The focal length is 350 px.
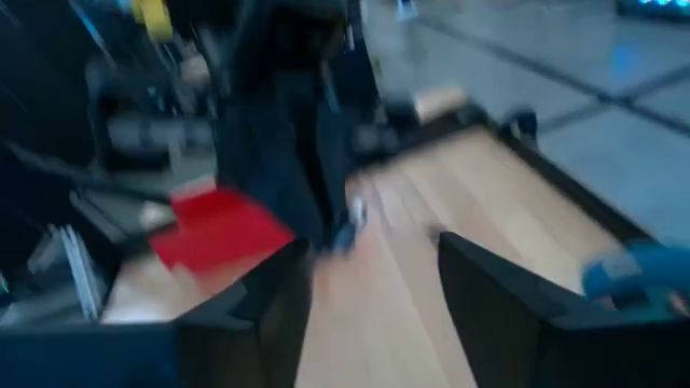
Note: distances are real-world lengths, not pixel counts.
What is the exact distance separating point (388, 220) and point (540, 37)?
9.389 feet

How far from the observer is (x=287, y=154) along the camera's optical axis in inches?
6.62

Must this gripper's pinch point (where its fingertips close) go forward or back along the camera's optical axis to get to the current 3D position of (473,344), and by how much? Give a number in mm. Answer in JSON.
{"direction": "back", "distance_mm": 25}

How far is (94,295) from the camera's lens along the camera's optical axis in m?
0.572

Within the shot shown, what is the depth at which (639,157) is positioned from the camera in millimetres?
1491

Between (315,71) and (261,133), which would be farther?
(315,71)

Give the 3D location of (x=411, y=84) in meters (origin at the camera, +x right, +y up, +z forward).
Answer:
(0.513, 0.845, 2.713)

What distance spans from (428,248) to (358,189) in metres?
0.184

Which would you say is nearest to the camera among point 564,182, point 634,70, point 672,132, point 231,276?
point 564,182

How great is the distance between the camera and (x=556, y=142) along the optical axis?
1722 mm

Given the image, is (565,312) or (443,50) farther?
(443,50)

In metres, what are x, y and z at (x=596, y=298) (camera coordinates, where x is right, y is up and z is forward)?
(0.247, -0.102, 0.341)

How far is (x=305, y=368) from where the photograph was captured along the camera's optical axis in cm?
39.3

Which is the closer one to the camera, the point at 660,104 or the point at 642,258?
the point at 642,258

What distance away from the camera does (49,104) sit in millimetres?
2915

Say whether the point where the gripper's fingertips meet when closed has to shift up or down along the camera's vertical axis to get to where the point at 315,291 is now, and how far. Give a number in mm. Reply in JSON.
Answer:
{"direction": "down", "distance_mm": 112}

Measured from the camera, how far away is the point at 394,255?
18.63 inches

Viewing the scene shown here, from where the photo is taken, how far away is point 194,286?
54.9 centimetres

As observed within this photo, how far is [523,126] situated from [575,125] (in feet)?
4.927

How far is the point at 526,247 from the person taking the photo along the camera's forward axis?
42.2 cm

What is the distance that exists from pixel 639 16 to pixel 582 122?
137.4 centimetres

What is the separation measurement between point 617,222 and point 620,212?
12mm

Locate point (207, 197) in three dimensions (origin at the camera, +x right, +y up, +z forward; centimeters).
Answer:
(-22.6, -0.6, 57.7)

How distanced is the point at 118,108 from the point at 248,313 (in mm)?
147

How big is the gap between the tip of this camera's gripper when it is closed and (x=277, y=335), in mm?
48

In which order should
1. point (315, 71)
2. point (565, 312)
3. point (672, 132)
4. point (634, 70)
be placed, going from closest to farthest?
point (565, 312), point (315, 71), point (672, 132), point (634, 70)

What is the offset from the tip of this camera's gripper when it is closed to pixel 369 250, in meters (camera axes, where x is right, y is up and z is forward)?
(0.024, -0.061, 0.384)
